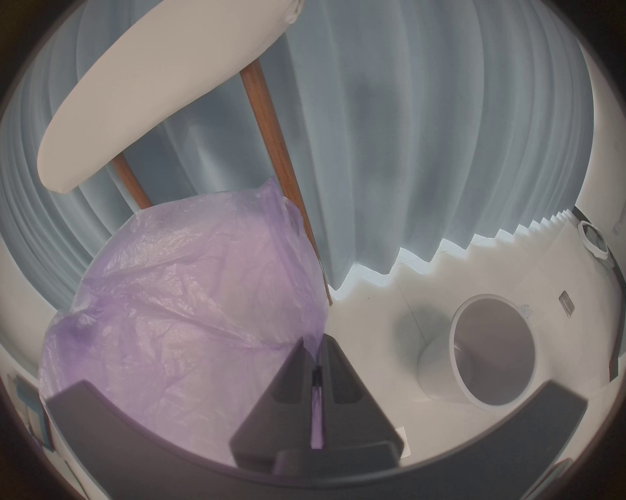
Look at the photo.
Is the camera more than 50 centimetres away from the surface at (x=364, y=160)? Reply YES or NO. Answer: NO.
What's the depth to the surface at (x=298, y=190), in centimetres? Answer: About 27.1 centimetres.
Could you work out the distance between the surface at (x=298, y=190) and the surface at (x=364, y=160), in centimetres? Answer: About 19.6 centimetres.
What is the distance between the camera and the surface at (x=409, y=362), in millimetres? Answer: About 383 millimetres.
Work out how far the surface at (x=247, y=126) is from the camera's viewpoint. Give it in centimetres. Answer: About 25.8 centimetres.
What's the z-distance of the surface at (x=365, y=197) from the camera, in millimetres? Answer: About 416 millimetres.
